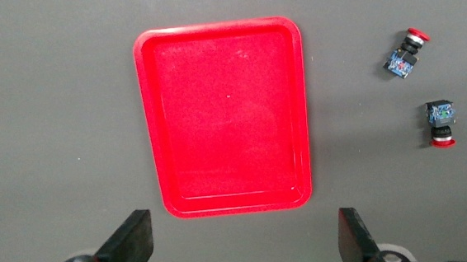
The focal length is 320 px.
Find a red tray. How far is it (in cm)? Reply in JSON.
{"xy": [223, 84], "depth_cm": 54.3}
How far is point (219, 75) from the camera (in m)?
0.54
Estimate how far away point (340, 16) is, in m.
0.52
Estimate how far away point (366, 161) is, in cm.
58.5
